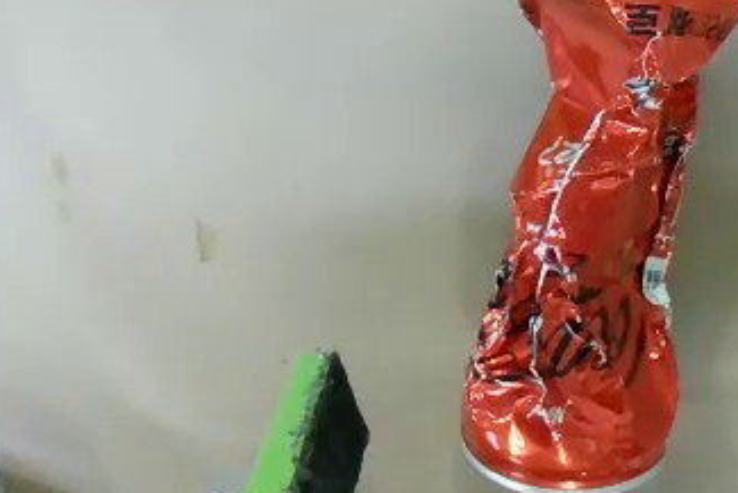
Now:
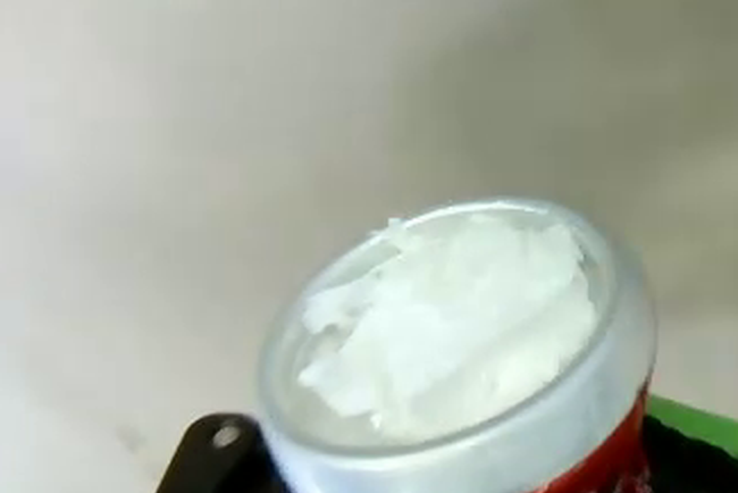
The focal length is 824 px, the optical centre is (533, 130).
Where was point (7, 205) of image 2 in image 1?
out of view
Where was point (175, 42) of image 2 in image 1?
out of view
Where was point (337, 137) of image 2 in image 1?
out of view
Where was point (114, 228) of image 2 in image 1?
out of view
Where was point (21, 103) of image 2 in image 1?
out of view
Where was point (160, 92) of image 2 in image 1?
out of view
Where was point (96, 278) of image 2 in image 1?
out of view
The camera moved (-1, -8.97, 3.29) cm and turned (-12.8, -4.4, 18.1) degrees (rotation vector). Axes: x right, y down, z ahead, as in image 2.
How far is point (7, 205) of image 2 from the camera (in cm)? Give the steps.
In image 1: out of view, so can't triangulate
Estimated depth ~ 18.5 cm
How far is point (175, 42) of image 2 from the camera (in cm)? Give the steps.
In image 1: out of view, so can't triangulate
Estimated depth ~ 15.7 cm
